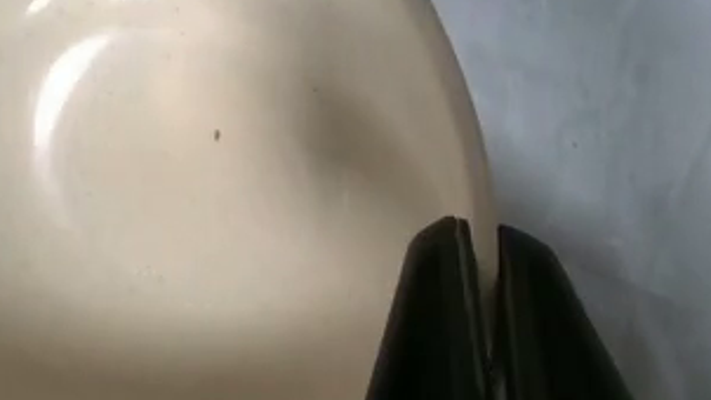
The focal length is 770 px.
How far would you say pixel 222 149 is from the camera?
0.623 ft

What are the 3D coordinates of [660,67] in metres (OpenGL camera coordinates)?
(0.265, 0.115, -0.655)

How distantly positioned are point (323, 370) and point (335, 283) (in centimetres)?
2.0

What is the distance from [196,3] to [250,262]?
60 millimetres

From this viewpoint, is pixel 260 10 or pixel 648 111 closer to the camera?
pixel 260 10

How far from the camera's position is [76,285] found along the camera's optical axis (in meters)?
0.195

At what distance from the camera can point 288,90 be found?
178 mm

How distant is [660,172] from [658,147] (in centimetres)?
2.3

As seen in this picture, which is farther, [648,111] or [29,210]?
[648,111]

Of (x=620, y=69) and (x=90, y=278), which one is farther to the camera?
(x=620, y=69)

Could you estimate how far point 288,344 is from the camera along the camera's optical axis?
0.180m

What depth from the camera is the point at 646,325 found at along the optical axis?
66.9 centimetres

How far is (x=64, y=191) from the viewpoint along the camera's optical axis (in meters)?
0.197

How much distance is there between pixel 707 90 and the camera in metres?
0.642

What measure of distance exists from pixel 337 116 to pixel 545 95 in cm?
55.5

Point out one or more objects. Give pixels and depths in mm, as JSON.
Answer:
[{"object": "bowl", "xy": [74, 292], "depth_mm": 194}]

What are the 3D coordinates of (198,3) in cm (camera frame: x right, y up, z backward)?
(-3.4, 4.3, -17.8)

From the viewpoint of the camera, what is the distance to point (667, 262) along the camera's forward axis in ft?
2.164
